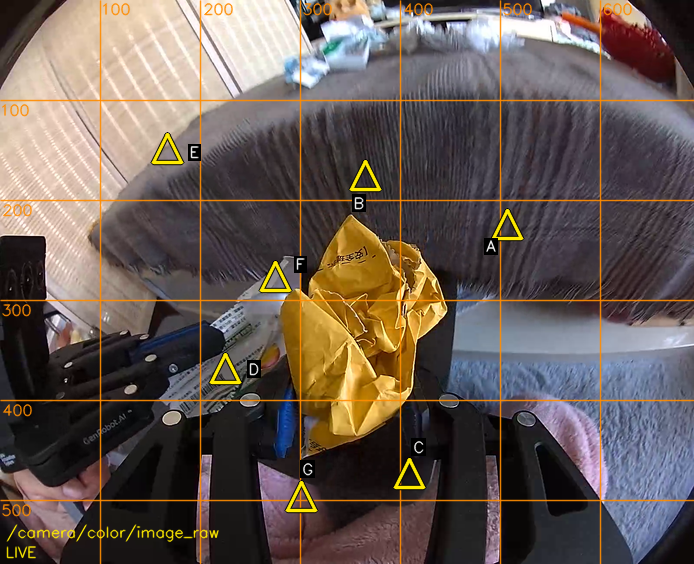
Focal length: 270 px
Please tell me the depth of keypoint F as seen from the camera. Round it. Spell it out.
sixteen centimetres
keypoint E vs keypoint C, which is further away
keypoint E
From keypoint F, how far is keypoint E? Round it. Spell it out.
fifty-one centimetres
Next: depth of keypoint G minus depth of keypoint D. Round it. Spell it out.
eleven centimetres
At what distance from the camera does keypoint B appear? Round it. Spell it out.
fourteen centimetres
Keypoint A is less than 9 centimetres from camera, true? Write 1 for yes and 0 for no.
0
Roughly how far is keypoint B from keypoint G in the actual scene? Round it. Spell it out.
thirty-five centimetres
